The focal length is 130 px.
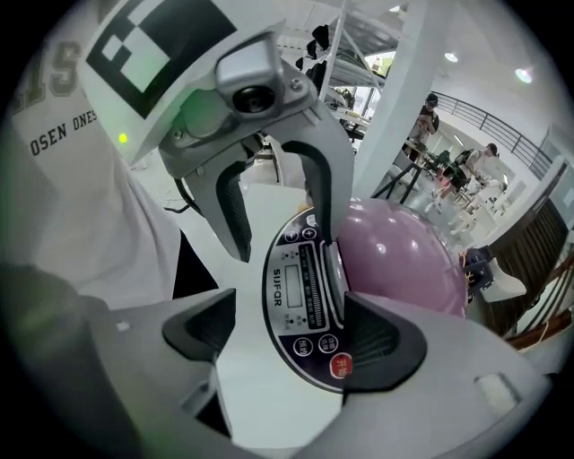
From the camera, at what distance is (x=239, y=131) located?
0.258 feet

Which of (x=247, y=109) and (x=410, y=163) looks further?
(x=410, y=163)

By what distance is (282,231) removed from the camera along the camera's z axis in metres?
0.162

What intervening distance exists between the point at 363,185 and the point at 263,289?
50.78 inches

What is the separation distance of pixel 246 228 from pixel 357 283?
120mm

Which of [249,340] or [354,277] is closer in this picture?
[354,277]

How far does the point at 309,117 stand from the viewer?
0.264 feet

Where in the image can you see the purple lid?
(404, 256)

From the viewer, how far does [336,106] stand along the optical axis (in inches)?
45.06

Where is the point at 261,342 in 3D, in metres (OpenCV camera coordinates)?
(-0.063, 0.248, 0.230)

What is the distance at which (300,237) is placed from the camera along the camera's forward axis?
15.2 centimetres

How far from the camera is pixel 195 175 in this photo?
95mm

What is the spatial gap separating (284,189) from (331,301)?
0.494 m

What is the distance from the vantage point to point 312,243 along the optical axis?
14.4 cm

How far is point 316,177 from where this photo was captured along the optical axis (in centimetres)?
11.3

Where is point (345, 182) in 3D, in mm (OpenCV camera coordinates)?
(45, -36, 104)

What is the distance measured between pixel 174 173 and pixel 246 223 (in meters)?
0.080

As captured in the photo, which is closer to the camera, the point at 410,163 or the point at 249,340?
the point at 249,340
